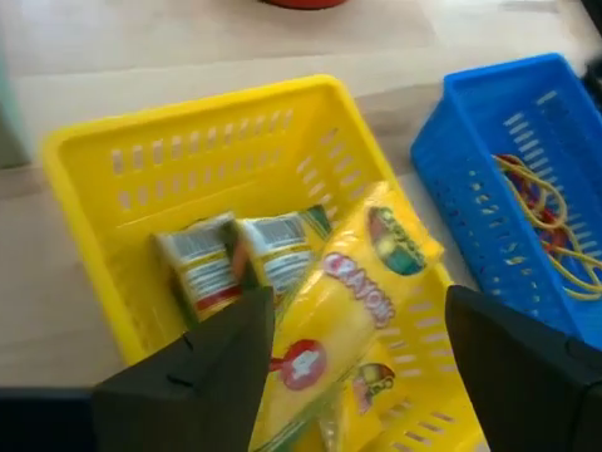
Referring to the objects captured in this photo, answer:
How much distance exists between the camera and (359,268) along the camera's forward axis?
0.12m

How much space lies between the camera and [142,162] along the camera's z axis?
5.95 inches

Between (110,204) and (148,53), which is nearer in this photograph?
(110,204)

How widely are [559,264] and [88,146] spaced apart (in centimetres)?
25.6

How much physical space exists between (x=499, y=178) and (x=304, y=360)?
0.424 ft

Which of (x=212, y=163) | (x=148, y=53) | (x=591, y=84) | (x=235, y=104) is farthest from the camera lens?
(x=591, y=84)

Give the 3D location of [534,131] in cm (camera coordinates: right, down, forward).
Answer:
(15.8, -6.4, 26.4)

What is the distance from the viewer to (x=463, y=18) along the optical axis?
0.32 metres

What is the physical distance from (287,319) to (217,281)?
43 millimetres

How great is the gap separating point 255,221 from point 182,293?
1.58 inches

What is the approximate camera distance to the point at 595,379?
57 mm

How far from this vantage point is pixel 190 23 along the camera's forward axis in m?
0.23

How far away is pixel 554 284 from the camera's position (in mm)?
176

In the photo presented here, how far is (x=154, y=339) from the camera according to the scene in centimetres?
16.6

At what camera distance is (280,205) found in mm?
205

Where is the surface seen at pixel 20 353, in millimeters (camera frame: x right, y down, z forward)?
(-103, 47, 154)

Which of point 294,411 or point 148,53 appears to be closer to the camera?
point 294,411
